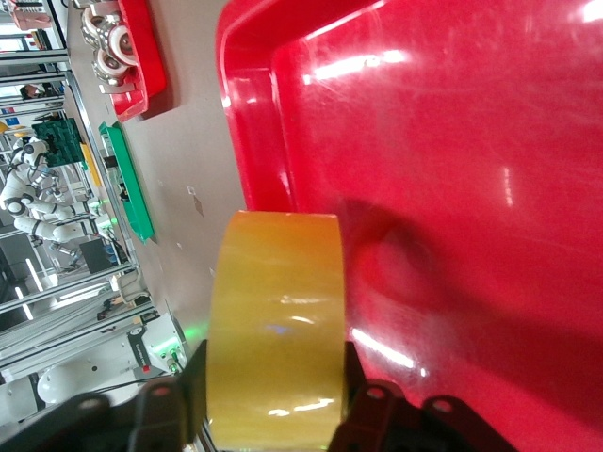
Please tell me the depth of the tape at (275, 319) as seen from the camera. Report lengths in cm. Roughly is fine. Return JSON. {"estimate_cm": 13}
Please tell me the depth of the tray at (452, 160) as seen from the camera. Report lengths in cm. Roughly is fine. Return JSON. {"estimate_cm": 14}
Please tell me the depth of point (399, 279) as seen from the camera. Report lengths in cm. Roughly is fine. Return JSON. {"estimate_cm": 19}
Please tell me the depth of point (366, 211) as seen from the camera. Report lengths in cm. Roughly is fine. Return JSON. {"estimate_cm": 20}
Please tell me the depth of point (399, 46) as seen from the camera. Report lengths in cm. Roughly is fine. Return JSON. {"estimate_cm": 15}
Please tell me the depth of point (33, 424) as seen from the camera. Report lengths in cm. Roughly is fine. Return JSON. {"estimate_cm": 10}
